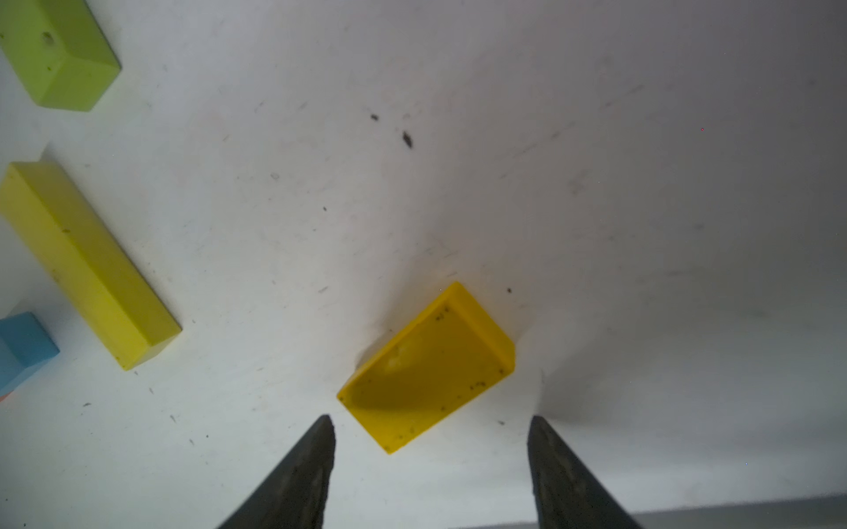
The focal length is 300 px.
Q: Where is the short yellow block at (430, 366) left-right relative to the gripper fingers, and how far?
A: The TCP must translate sideways to align with the short yellow block at (430, 366), by 0.1 centimetres right.
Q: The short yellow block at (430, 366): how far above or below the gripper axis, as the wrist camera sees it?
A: In the tool frame, the short yellow block at (430, 366)'s up/down displacement from the approach line is 2.0 centimetres up.
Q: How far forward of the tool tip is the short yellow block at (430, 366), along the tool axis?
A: The fingertips would draw level with the short yellow block at (430, 366) after a forward move of 0.6 centimetres.
